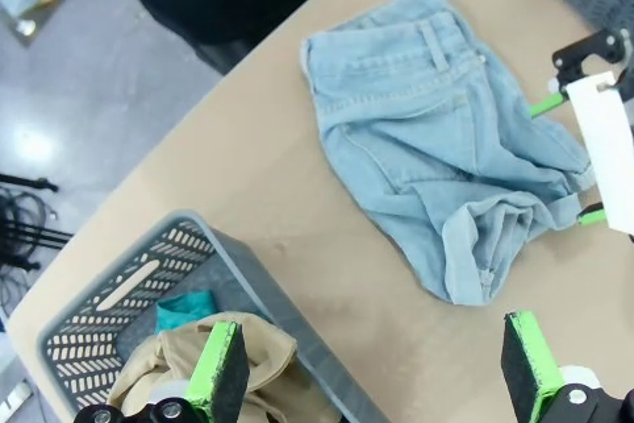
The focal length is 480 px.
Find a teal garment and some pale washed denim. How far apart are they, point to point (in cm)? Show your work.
Teal garment: pixel (182, 305), depth ≈ 45.8 cm
Pale washed denim: pixel (433, 141), depth ≈ 44.0 cm
Gap in the image plane ≈ 30.0 cm
Depth gap = 45.8 - 44.0 = 1.8 cm
Straight-line distance = sqrt(gap in the image plane^2 + depth gap^2) = sqrt(30.0^2 + 1.8^2) = 30.1 cm
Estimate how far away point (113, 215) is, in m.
0.509
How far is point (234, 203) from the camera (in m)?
0.496
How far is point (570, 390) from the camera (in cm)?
8.9
